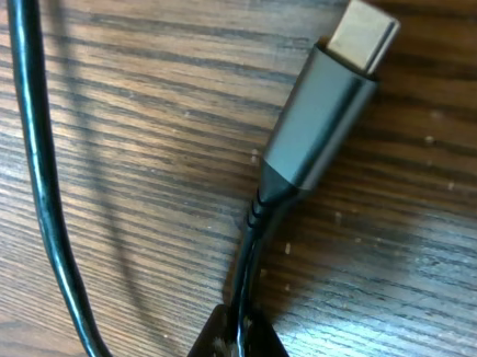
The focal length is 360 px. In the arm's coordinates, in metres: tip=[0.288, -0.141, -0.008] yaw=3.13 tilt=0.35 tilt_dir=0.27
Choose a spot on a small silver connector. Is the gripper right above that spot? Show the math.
Small silver connector: pixel (366, 31)
Spot straight below the gripper: (243, 318)
Offset right in the picture ~ 0.019 m
Offset up in the picture ~ 0.073 m
Picture right, in the arm's axes = (cos(yaw), sin(yaw)) = (cos(3.13), sin(3.13)) = (-1.000, 0.012)
Picture up, in the arm's axes = (-sin(yaw), cos(yaw)) = (-0.012, -1.000)
Move = offset right * picture right + offset up * picture up = 0.019 * (-1.000, 0.012) + 0.073 * (-0.012, -1.000) = (-0.020, -0.073) m
Goal = tip + move = (0.288, -0.141) + (-0.020, -0.073) = (0.268, -0.214) m
Length of the move = sqrt((-0.020)**2 + (-0.073)**2) = 0.076 m
Lined up (within 0.02 m)? 0.076 >= 0.02, so no
